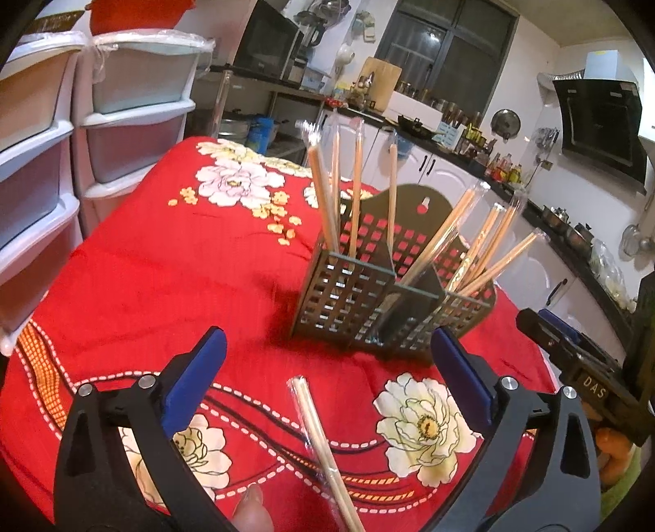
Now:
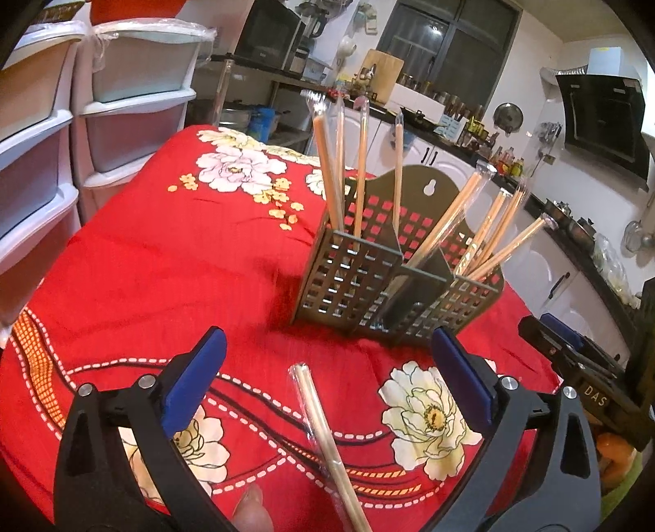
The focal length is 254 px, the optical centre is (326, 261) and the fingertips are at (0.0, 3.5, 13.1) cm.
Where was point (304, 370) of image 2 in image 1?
[301, 382]
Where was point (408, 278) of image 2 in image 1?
[401, 295]
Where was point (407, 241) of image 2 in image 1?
[401, 257]
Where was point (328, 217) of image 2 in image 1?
[323, 239]
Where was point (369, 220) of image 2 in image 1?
[364, 238]
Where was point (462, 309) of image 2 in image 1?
[455, 323]
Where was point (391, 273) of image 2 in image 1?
[384, 291]
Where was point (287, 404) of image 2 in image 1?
[285, 415]
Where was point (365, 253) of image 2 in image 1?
[360, 273]
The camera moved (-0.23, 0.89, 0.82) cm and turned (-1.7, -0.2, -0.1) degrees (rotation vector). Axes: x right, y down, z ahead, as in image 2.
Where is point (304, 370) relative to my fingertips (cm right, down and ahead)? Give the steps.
In image 1: (301, 382)
Lens distortion: small
Without the rotation = (301, 382) rotated by (1.7, 0.2, 0.1) degrees = (302, 373)
Shift in y = 373 − 370 = 3 px, too small to triangulate
Estimated depth ≈ 19.0 cm
Right of the camera ≈ -1.8 cm
Down from the camera ≈ 8.8 cm
From the fingertips = (right, down, depth) − fingertips = (-1.8, 8.8, 19.0) − (0.0, 3.5, 13.1) = (-1.8, 5.3, 5.9) cm
Between the fingers? no
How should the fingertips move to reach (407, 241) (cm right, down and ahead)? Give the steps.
In image 1: (401, 257)
Lens distortion: small
Without the rotation = (401, 257) rotated by (1.7, 0.2, 0.1) degrees = (402, 250)
Shift in y = 250 − 241 = 9 px, too small to triangulate
Estimated depth ≈ 25.0 cm
Right of the camera ≈ 8.2 cm
Down from the camera ≈ -2.0 cm
From the fingertips = (right, down, depth) − fingertips = (8.2, -2.0, 25.0) − (0.0, 3.5, 13.1) = (8.2, -5.5, 11.9) cm
Between the fingers? no
